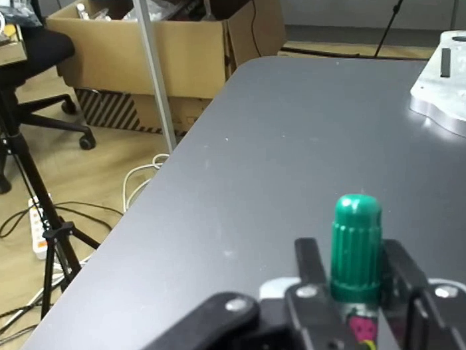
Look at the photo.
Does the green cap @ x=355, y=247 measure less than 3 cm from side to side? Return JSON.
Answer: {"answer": true}
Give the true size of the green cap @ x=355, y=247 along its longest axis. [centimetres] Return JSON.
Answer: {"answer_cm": 3.5}
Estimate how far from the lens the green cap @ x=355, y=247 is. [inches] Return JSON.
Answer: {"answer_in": 6.1}
